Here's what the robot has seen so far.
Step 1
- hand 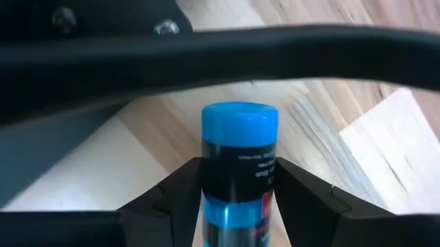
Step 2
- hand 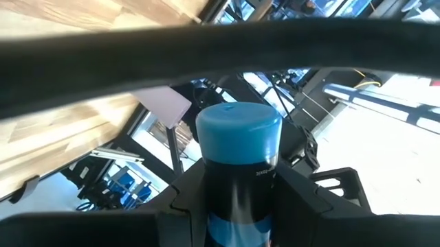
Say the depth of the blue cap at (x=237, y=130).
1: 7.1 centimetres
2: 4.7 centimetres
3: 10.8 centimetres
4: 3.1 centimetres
1
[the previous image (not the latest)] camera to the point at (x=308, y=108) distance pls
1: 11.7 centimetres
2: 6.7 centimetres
1
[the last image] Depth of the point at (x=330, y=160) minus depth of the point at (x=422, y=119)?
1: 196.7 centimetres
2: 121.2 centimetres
1
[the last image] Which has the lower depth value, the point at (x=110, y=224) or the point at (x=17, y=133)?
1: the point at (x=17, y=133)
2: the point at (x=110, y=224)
2
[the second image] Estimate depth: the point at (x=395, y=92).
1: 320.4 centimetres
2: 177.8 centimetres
1
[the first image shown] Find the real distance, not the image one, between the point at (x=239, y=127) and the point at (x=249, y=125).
0.4 centimetres
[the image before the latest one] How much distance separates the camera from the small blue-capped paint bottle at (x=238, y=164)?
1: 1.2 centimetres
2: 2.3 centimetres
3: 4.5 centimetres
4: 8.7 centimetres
4
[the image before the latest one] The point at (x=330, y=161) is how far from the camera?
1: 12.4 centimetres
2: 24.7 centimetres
1
